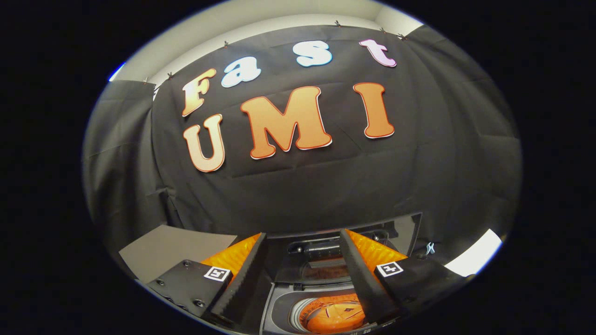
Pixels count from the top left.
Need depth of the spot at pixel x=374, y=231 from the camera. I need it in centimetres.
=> That's 28.8 cm.
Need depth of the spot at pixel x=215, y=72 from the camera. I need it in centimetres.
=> That's 60.0 cm.
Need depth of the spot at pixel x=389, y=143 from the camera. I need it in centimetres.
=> That's 61.3 cm.
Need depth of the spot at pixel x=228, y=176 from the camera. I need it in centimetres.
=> That's 68.8 cm.
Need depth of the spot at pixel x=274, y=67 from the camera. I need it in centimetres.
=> That's 58.3 cm.
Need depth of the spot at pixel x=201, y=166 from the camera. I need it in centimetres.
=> That's 69.8 cm.
